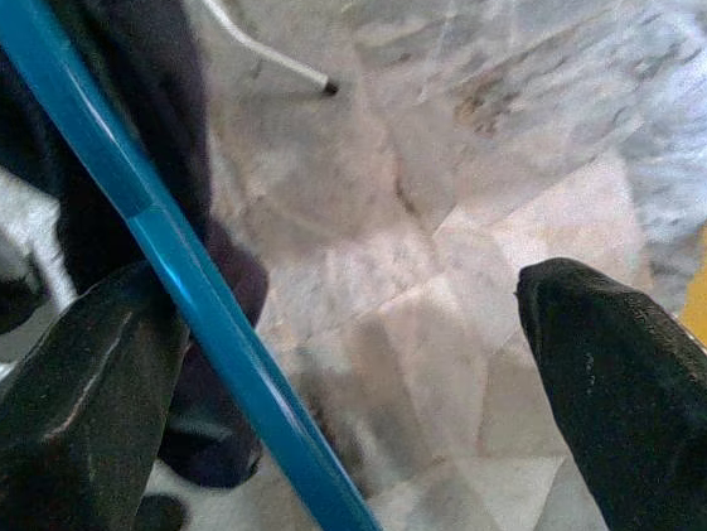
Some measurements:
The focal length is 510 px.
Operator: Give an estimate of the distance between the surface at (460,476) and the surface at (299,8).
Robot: 99.7 cm
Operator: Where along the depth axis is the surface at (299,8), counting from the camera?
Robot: 112.6 cm
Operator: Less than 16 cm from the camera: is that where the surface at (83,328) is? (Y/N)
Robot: Y
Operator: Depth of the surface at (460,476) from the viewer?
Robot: 79.0 cm
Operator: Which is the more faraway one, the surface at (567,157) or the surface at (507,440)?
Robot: The surface at (567,157)
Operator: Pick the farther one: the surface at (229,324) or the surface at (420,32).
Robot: The surface at (420,32)
